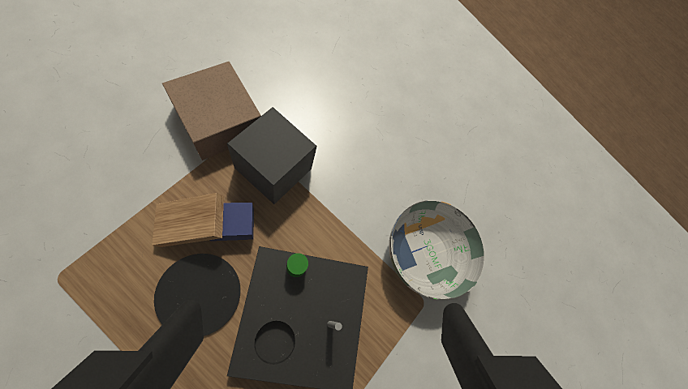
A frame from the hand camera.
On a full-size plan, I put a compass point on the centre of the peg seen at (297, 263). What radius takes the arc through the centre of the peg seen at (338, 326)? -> Approx. 8.4 cm.
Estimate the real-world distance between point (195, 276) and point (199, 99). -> Approx. 23.6 cm.
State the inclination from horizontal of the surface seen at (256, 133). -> Approx. 0 deg.
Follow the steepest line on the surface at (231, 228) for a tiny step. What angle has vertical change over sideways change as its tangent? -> Approx. 0 deg.
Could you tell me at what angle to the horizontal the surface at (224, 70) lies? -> Approx. 0 deg.
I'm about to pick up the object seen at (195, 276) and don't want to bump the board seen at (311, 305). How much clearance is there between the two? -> Approx. 0.9 cm.
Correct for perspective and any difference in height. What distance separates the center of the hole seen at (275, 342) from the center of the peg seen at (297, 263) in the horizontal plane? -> Approx. 9.3 cm.
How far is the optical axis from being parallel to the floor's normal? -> Approx. 22 deg.
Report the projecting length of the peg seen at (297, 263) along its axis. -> Approx. 3.4 cm.
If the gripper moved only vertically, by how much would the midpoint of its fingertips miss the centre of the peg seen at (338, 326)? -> Approx. 4.8 cm.
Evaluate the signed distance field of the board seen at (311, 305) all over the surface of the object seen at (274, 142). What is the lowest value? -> Approx. 6.5 cm.
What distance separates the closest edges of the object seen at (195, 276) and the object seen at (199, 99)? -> Approx. 13.6 cm.
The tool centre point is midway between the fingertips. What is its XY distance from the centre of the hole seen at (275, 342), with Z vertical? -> Approx. 3.7 cm.
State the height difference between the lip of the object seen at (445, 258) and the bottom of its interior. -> Approx. 5.0 cm.
